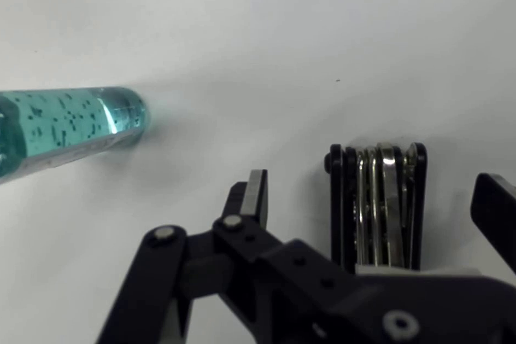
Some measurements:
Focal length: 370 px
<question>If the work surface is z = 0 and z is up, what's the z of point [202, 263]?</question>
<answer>About 95 mm.</answer>
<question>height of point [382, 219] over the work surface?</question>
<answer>About 27 mm.</answer>
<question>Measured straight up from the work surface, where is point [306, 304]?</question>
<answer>About 118 mm.</answer>
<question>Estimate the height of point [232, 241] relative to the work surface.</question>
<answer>About 92 mm.</answer>
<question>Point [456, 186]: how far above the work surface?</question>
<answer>About 0 mm.</answer>
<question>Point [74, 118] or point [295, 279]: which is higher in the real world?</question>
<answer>Point [295, 279].</answer>
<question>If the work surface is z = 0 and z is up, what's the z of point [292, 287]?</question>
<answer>About 115 mm.</answer>
